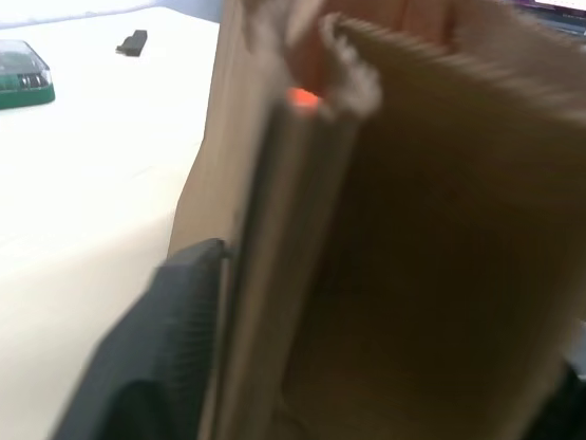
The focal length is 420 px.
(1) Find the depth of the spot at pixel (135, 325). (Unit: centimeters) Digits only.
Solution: 6.4
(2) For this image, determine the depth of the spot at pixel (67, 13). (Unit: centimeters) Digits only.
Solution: 69.4
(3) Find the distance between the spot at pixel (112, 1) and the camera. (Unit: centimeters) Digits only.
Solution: 75.8
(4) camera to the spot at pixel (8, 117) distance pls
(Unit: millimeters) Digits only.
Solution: 394
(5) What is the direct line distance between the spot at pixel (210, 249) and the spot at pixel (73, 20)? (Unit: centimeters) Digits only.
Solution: 79.4
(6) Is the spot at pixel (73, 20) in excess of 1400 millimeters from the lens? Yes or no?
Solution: no
